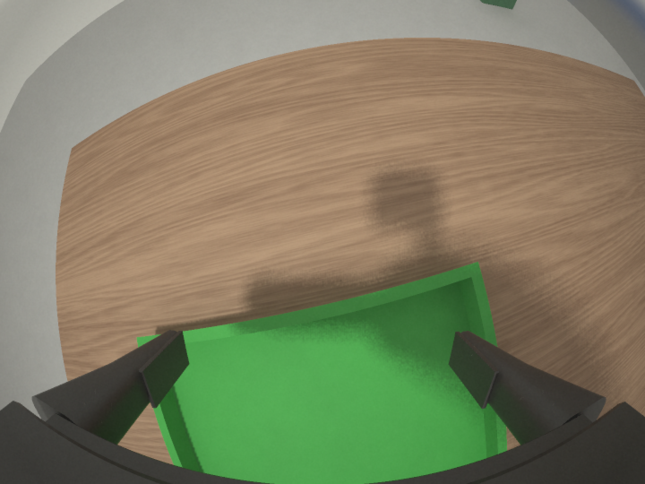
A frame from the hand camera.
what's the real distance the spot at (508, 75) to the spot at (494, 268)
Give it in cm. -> 22.8 centimetres
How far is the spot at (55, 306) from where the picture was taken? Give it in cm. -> 98.2 centimetres
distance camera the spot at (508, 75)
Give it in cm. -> 21.2 centimetres
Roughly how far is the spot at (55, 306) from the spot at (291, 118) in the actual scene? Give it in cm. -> 178.7 centimetres
